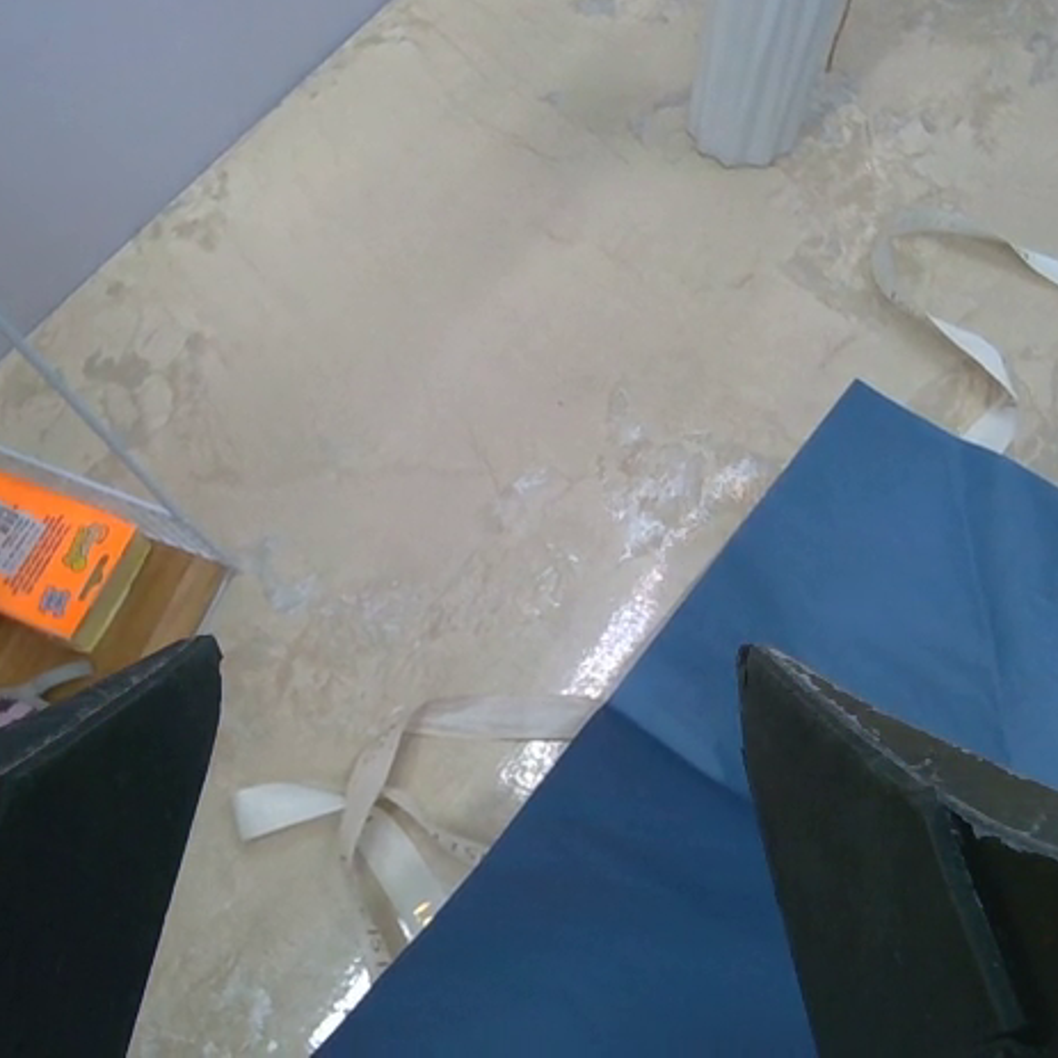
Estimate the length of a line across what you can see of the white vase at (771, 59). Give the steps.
Real size ~ 8.2 cm
Edges: (702, 44), (822, 70)
Apparent size = sqrt((822 - 702)**2 + (70 - 44)**2) = 123 px
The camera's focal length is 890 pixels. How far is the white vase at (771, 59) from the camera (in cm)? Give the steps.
Distance from the camera = focal length * real size / apparent size = 890 * 8.2 / 123 = 59.3 cm
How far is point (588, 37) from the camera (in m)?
0.711
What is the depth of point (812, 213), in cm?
62.9
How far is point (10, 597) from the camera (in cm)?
47.4
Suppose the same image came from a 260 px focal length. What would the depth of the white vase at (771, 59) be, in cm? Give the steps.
Distance from the camera = focal length * real size / apparent size = 260 * 8.2 / 123 = 17.3 cm
